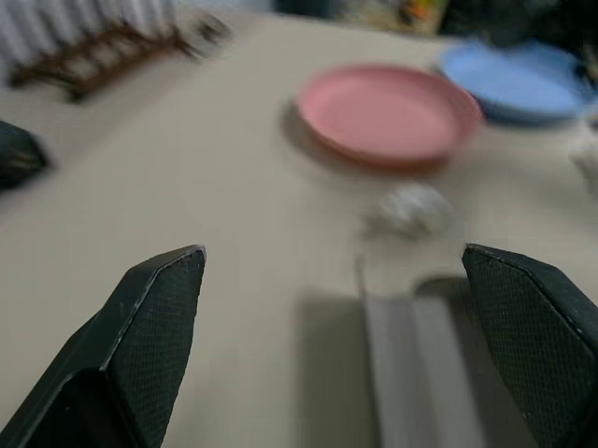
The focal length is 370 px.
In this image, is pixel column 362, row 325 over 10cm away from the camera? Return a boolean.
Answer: True
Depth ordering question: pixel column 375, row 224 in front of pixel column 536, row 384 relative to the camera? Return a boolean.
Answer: False
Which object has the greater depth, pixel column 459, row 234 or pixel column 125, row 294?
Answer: pixel column 459, row 234
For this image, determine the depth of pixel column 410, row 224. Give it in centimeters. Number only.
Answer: 28.5
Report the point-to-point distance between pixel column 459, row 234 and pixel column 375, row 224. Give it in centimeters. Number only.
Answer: 6.6
